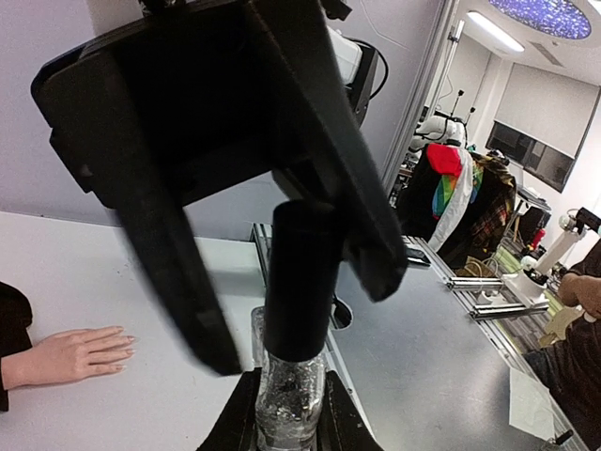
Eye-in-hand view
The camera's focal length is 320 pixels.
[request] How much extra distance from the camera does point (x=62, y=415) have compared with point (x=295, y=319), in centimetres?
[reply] ~21.7 centimeters
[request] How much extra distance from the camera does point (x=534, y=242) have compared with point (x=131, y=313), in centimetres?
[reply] ~312.8 centimeters
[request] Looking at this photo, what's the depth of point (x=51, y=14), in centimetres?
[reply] ~43.2 centimeters
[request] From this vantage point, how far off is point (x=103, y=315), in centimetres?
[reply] ~45.4 centimeters
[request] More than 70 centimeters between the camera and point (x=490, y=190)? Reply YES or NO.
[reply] YES
